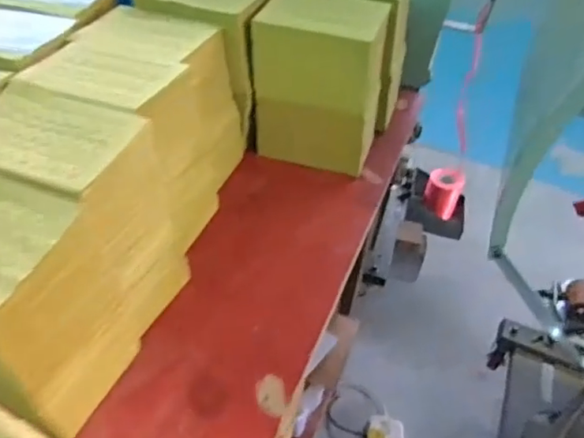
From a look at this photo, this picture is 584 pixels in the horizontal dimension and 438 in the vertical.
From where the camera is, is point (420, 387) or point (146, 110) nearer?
point (146, 110)

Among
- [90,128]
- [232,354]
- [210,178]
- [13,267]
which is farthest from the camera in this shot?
[210,178]

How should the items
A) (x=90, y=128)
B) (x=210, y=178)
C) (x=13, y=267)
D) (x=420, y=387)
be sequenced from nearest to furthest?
(x=13, y=267), (x=90, y=128), (x=210, y=178), (x=420, y=387)

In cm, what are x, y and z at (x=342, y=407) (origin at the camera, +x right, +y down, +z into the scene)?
(13.9, 51.7, 144.2)

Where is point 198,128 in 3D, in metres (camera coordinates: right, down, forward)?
(-0.114, -0.110, 0.649)

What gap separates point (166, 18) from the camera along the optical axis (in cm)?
69.3

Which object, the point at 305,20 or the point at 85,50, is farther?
the point at 305,20

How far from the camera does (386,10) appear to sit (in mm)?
736

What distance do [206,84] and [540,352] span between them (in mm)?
1172

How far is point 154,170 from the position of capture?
0.550 m

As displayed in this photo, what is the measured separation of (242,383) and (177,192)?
227 mm

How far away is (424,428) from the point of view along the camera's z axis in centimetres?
148.5

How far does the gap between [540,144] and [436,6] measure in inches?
16.89

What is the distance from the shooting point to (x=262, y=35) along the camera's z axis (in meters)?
0.702

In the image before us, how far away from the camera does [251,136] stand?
81.2cm

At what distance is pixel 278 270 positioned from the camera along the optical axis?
658 millimetres

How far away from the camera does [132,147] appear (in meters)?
0.504

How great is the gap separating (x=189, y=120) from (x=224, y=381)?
29.8cm

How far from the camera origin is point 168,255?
23.36 inches

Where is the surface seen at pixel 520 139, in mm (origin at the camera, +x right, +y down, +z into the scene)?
(302, -105, 724)

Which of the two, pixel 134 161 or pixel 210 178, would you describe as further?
pixel 210 178

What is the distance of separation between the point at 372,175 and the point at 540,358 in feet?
2.911

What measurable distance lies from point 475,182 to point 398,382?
2.275 feet
